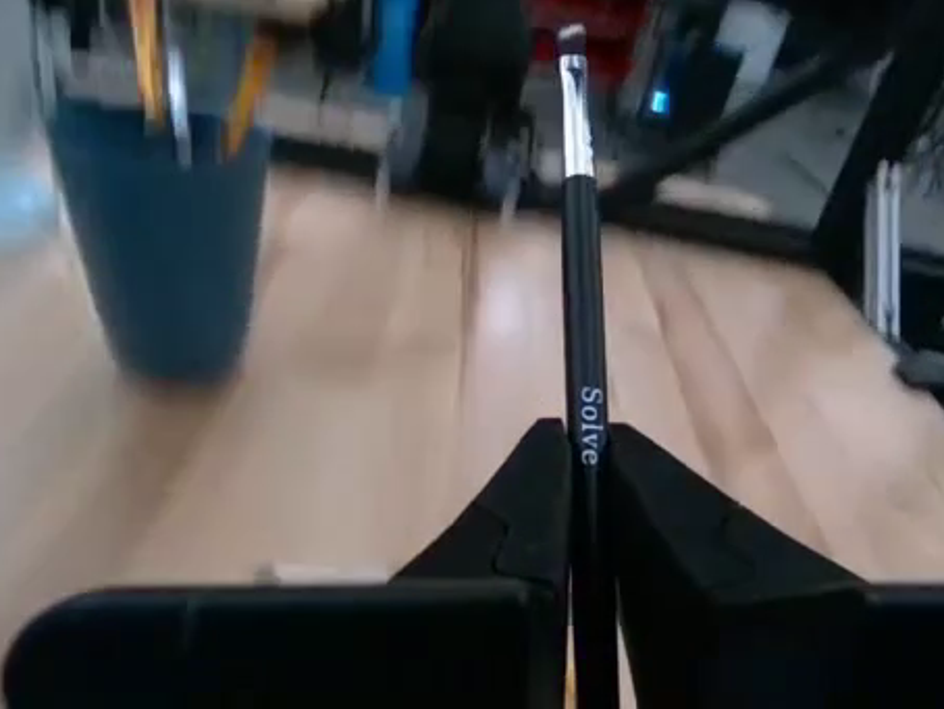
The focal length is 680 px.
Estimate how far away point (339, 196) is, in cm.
54.5
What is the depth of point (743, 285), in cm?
56.7
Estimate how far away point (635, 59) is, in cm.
393.2
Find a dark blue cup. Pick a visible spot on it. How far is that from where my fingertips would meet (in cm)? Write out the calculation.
Where the fingertips would meet: at (587, 458), depth: about 11.0 cm
Dark blue cup: at (167, 219), depth: about 26.5 cm
Ahead = object depth - fingertip depth = 26.5 - 11.0 = 15.5 cm
Right of the fingertips: about -15.2 cm
Down from the fingertips: about -6.7 cm
Total distance = sqrt(ahead^2 + right^2 + down^2) = sqrt(15.5^2 + (-15.2)^2 + (-6.7)^2) = 22.7 cm
